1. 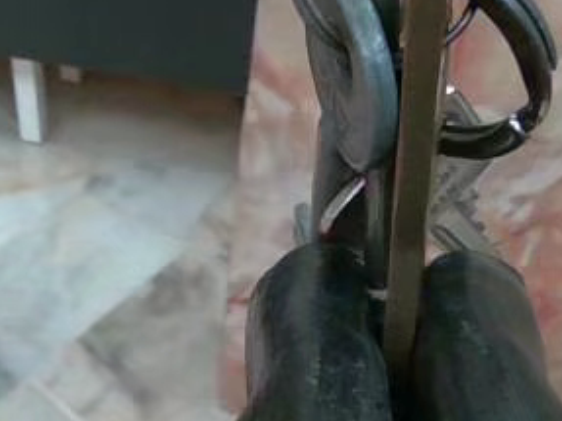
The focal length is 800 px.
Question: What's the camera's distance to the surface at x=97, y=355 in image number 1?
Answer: about 1.076 m

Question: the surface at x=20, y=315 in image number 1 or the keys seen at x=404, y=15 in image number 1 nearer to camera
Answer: the keys seen at x=404, y=15 in image number 1

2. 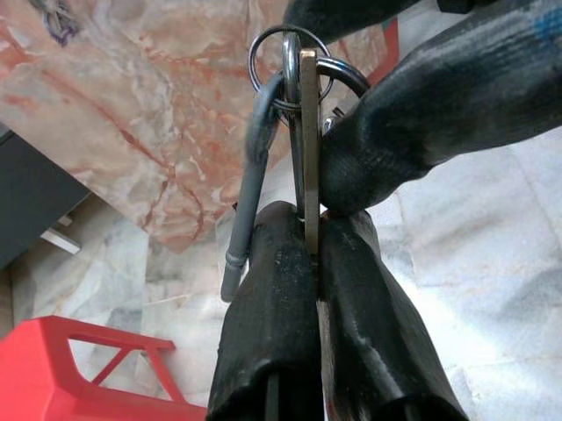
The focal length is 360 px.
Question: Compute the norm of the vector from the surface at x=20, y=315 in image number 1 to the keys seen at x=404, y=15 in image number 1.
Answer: about 1.119 m

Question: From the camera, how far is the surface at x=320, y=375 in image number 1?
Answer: about 0.068 m

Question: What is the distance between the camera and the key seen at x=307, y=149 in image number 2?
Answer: about 0.078 m

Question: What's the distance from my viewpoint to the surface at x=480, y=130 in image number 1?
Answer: about 0.087 m

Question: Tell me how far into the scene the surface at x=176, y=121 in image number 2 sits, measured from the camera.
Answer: about 0.786 m

